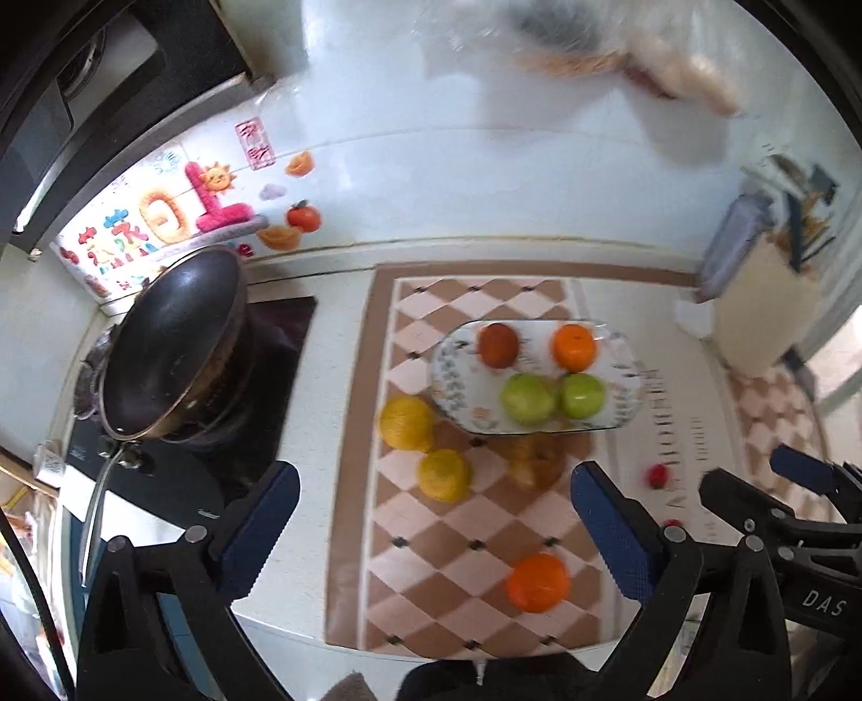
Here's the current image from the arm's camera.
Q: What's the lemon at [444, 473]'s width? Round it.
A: About 6 centimeters.
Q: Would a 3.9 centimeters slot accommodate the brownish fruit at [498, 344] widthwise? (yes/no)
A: No.
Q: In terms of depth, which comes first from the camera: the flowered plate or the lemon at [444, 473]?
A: The lemon.
